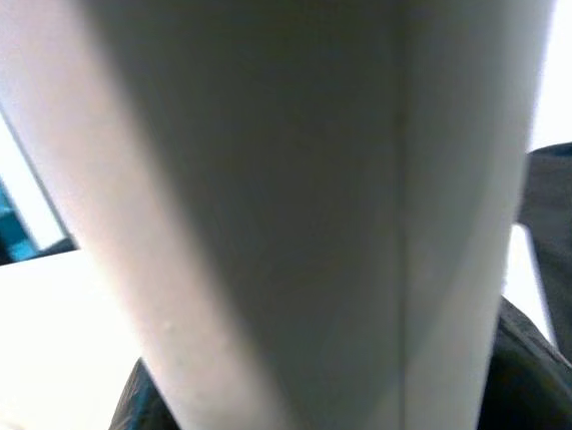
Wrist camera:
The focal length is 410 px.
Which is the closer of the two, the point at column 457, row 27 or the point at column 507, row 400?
the point at column 457, row 27

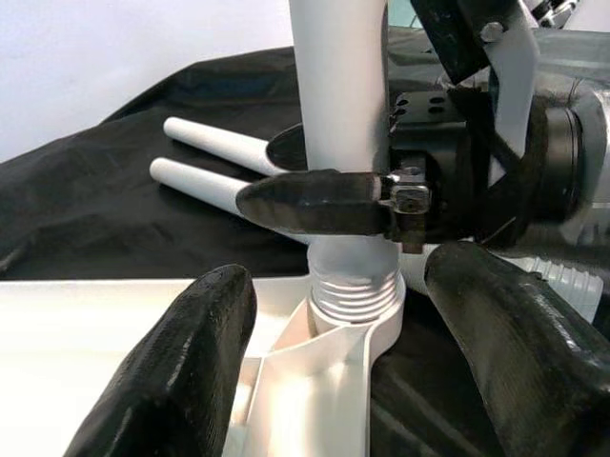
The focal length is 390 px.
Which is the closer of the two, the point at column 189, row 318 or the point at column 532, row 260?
the point at column 189, row 318

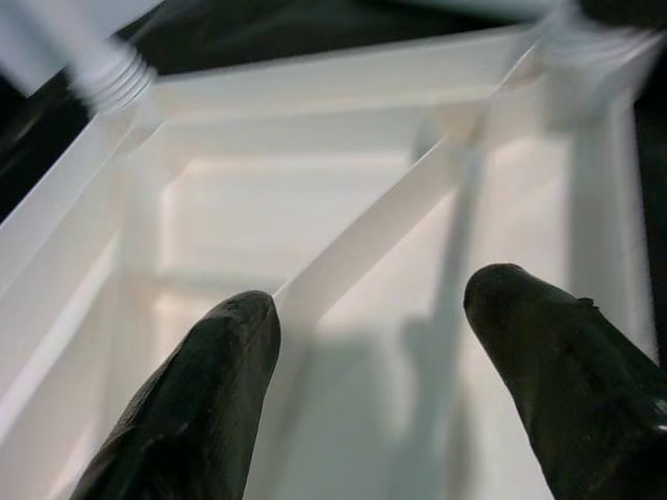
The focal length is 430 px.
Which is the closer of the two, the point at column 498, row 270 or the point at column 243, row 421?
the point at column 243, row 421

